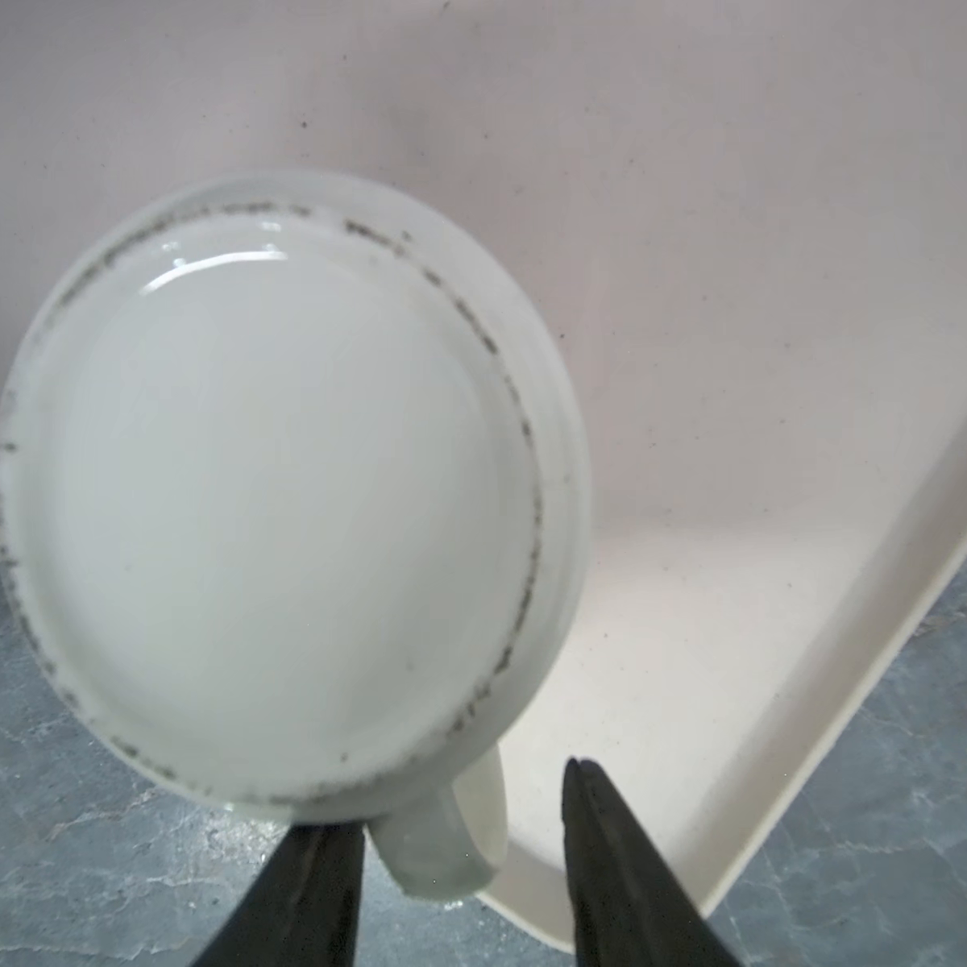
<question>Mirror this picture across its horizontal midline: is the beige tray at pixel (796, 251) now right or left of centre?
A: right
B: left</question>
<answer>A</answer>
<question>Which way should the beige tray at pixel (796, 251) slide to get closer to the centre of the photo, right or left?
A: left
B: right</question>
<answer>A</answer>
